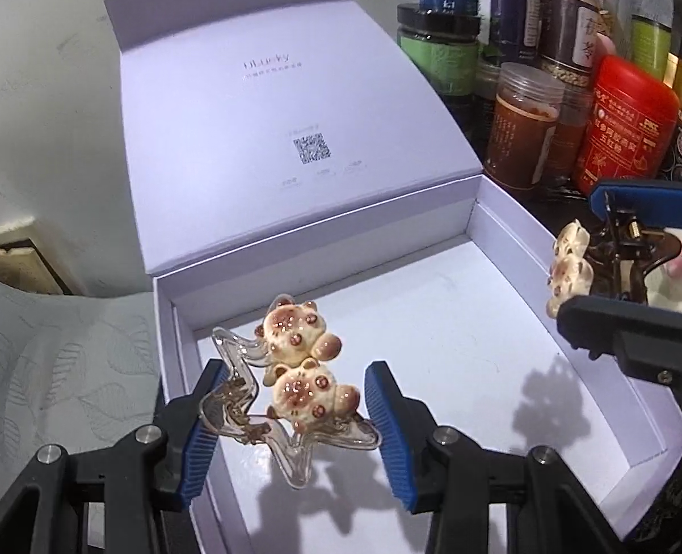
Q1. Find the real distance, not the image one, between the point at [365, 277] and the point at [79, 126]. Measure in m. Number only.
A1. 0.458

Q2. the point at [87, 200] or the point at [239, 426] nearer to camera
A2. point at [239, 426]

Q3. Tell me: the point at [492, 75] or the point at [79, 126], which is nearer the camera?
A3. point at [492, 75]

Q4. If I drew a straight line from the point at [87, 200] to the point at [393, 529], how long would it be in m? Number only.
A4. 0.605

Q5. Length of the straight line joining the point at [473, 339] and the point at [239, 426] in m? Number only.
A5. 0.160

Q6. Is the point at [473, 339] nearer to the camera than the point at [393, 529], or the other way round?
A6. point at [393, 529]

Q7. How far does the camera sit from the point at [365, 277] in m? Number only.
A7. 0.236

